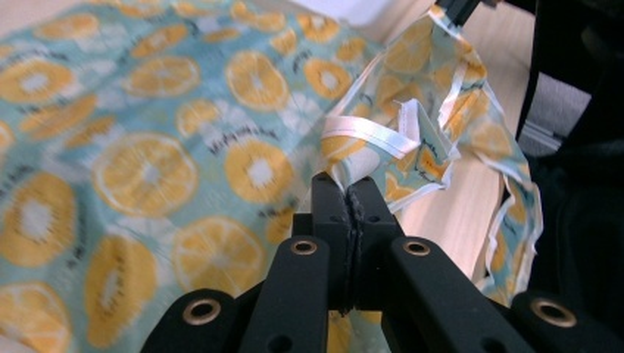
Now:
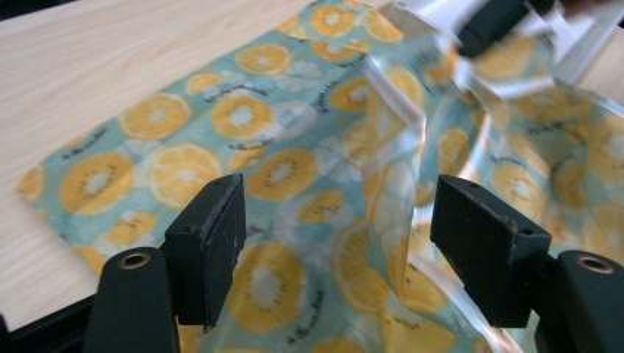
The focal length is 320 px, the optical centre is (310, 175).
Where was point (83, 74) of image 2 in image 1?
out of view
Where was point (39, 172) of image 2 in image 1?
out of view
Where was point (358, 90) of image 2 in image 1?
[156, 37]
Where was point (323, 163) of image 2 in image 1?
[103, 99]
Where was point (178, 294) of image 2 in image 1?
on the gripper
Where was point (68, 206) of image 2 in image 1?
out of view
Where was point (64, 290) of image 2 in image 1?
out of view
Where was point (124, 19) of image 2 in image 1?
out of view
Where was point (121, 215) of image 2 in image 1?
out of view
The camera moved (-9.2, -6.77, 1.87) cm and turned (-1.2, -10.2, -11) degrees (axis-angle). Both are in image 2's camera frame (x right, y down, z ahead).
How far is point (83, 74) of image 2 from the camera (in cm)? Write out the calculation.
Same point in image 1: out of view, so can't triangulate
Depth ≈ 27.5 cm
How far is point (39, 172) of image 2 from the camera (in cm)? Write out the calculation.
Same point in image 1: out of view, so can't triangulate
Depth ≈ 21.1 cm
